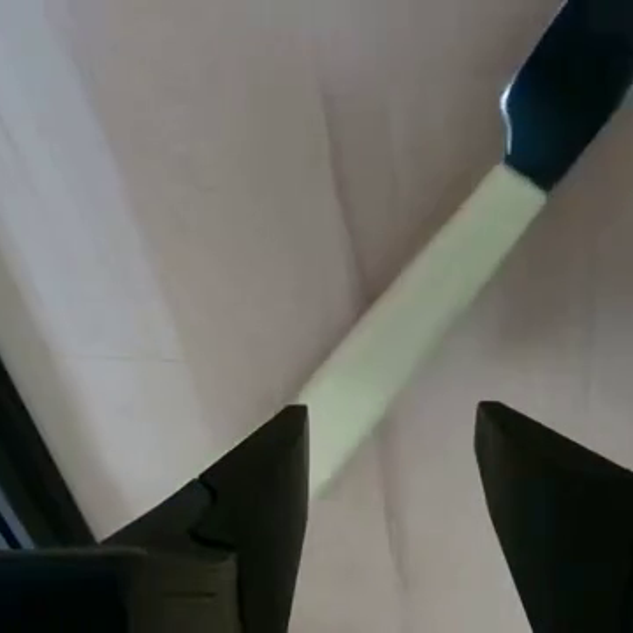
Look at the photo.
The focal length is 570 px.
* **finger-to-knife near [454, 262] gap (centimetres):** 3.3
